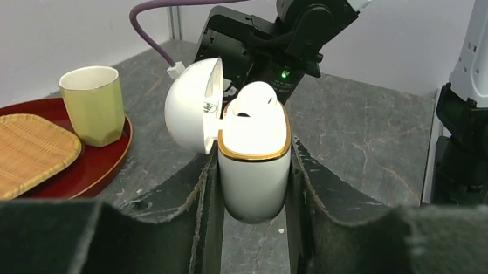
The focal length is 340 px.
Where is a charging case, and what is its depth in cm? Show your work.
Pixel: (250, 132)
Endpoints: (187, 67), (285, 196)
Span in the image = √((285 − 187)² + (196 − 67)²) = 162 px
Physical span ≈ 5.2 cm
Distance = focal length × physical span / span in the image = 340 × 5.2 / 162 = 10.9 cm
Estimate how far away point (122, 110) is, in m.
0.545
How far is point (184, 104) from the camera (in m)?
0.103
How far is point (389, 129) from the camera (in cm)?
62.2
